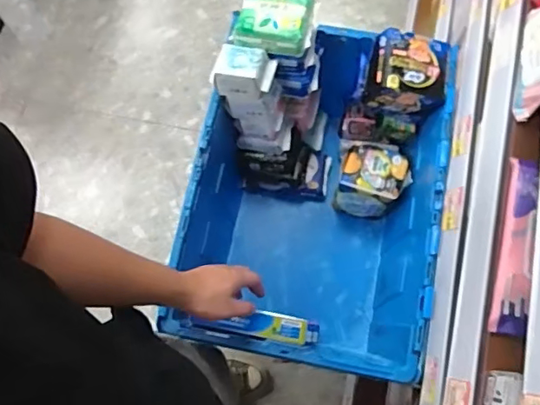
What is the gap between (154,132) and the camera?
177.6 centimetres

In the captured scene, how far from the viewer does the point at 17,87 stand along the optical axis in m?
1.835

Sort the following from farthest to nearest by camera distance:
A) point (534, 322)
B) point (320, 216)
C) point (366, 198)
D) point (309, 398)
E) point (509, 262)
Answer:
point (309, 398)
point (320, 216)
point (366, 198)
point (509, 262)
point (534, 322)

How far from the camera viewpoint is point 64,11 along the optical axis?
1935 millimetres

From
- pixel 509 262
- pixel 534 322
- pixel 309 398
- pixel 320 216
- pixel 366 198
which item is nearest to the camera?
pixel 534 322

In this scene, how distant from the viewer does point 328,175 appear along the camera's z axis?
1.183 metres

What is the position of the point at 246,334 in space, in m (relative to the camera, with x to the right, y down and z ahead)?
(-0.039, 0.214, 0.864)

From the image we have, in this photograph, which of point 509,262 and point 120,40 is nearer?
point 509,262

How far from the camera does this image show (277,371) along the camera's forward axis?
158.7cm

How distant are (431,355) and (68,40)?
5.516 ft

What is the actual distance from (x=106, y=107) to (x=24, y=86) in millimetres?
303

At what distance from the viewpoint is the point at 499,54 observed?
75.1 centimetres

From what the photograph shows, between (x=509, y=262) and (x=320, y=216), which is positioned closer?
(x=509, y=262)

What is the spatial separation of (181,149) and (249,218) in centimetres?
65.7

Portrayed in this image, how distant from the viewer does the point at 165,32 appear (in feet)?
6.136

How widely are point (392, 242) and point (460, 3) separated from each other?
607 millimetres

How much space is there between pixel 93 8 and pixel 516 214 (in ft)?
5.733

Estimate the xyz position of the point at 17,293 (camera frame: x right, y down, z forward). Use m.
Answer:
(-0.165, 0.059, 0.349)

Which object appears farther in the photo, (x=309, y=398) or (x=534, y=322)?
(x=309, y=398)

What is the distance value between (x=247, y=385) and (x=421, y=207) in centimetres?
75.7

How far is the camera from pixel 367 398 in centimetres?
143.6

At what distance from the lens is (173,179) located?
1.734 metres

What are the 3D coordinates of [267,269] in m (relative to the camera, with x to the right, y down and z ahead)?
(-0.005, 0.147, 1.159)
